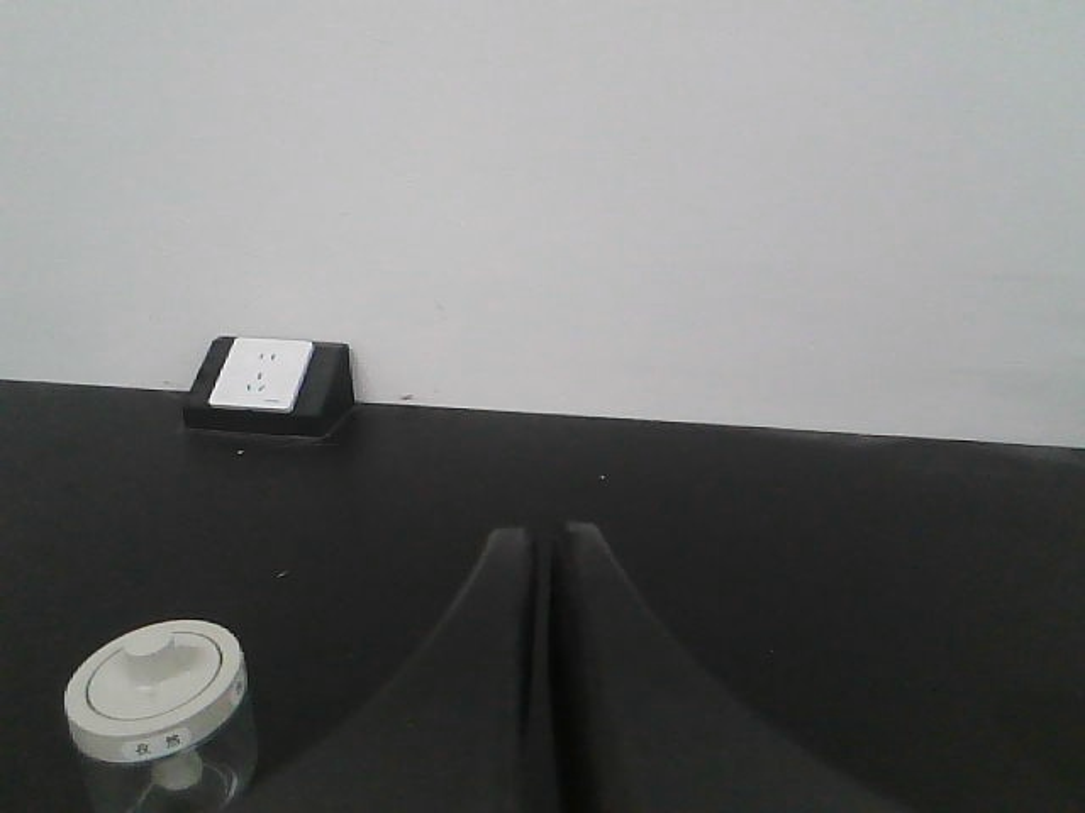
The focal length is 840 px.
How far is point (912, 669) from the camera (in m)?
0.539
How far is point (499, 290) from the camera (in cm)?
84.4
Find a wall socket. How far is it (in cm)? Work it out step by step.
Location: (261, 373)
Edges: (220, 372), (303, 377)
Apparent size = sqrt((303 - 220)^2 + (377 - 372)^2) = 83 px
Actual size: about 8.8 cm
Distance = focal length * actual size / apparent size = 840 * 8.8 / 83 = 89.1 cm
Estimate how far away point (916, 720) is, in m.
0.499
